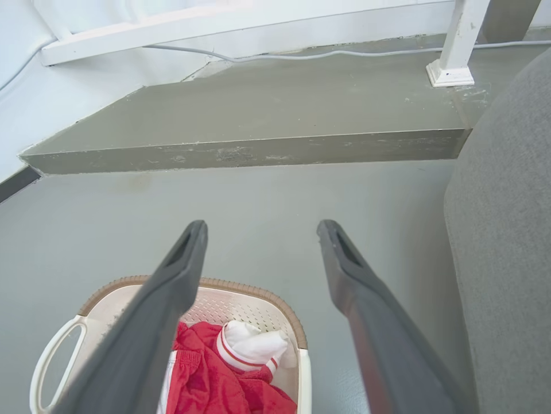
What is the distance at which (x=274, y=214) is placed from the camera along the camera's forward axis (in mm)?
509

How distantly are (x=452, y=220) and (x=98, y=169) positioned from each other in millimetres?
712

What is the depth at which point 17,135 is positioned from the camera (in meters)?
0.605

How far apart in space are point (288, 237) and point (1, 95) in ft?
2.244

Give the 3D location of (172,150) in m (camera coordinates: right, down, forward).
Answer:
(-0.215, -0.120, 0.574)

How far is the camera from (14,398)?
394 mm

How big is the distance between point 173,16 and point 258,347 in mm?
566

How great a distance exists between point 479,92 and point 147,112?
674mm

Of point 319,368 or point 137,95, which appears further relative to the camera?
point 137,95

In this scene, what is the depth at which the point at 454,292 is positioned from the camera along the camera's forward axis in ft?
1.275

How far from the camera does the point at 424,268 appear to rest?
0.414 meters

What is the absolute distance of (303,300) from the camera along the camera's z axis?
417 mm

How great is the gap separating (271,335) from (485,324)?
0.215 m

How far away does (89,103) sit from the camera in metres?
0.668

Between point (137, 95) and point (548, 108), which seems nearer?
point (548, 108)

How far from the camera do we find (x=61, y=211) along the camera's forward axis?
1.983 feet

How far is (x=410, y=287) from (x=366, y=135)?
25.2cm

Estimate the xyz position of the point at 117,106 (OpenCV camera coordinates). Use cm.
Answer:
(-40.7, -26.2, 68.9)

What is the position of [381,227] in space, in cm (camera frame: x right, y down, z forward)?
(16.9, 3.2, 46.2)

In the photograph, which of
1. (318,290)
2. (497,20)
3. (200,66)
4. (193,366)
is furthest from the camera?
(200,66)

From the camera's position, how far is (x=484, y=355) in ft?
0.810

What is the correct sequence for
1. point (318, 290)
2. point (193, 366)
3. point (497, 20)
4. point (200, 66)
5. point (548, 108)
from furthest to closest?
point (200, 66) > point (497, 20) > point (318, 290) > point (193, 366) > point (548, 108)

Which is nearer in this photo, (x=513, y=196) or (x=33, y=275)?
(x=513, y=196)
